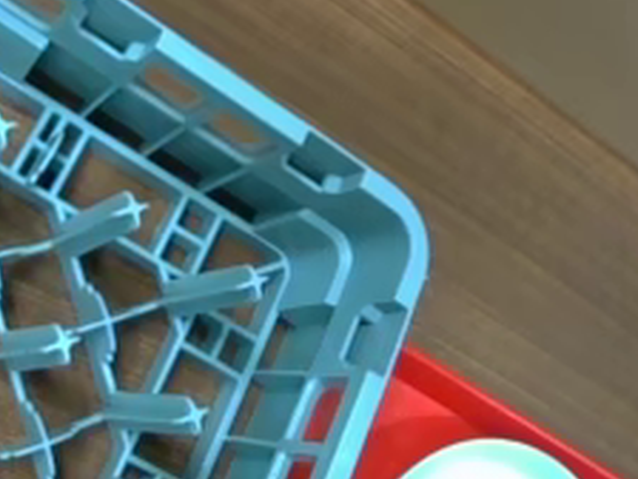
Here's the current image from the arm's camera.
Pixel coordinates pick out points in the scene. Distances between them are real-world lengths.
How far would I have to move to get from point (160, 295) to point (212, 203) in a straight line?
Approximately 0.047 m
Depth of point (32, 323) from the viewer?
Approximately 0.376 m
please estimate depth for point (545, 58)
Approximately 0.536 m
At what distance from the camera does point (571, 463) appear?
Approximately 0.514 m
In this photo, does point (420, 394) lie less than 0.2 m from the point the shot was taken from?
Nope
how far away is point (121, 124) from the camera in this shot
Approximately 0.400 m
